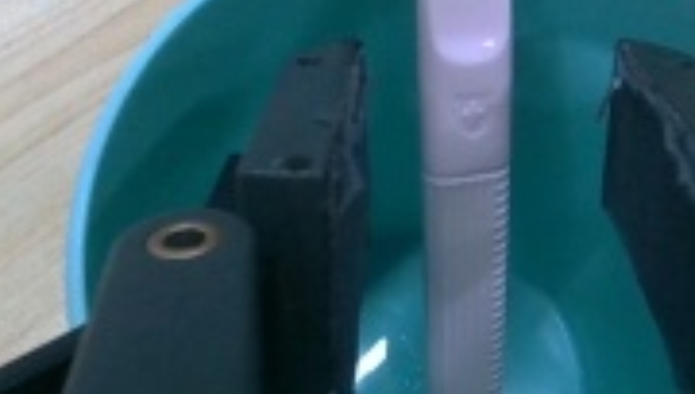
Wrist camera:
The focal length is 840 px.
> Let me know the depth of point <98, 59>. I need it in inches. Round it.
8
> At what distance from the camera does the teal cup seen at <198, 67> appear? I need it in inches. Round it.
4
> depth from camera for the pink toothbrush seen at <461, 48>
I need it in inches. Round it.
4
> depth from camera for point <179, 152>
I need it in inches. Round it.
4
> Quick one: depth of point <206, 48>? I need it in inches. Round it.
4
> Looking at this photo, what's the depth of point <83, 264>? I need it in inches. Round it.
3
